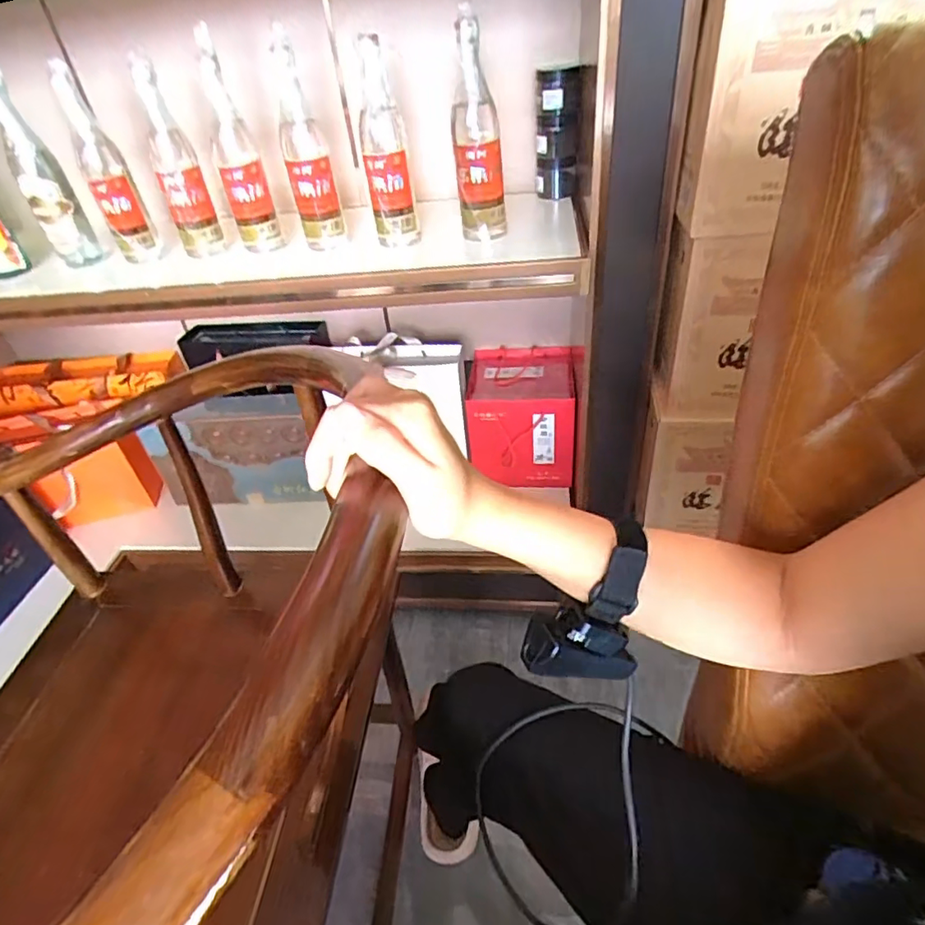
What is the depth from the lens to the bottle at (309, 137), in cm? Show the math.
Opposite edges: (273, 23), (330, 249)
Physical size across the view ≈ 34.0 cm
Size in the image = sqrt((330 - 273)^2 + (249 - 23)^2) = 233 px
Focal length ≈ 560 px
Distance = focal length * physical size / size in the image = 560 * 34.0 / 233 = 81.7 cm
